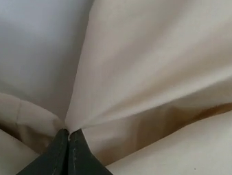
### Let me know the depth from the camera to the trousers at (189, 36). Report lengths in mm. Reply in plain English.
Its depth is about 195 millimeters.

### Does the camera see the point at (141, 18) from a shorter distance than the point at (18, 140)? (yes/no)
No

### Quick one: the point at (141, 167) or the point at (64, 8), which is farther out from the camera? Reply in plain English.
The point at (64, 8) is deeper.

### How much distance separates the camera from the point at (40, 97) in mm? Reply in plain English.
About 213 millimeters.

